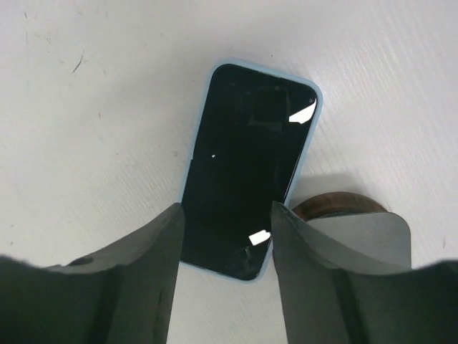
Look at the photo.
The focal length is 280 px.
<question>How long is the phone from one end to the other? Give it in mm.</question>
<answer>149 millimetres</answer>
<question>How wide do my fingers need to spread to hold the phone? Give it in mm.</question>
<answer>74 millimetres</answer>
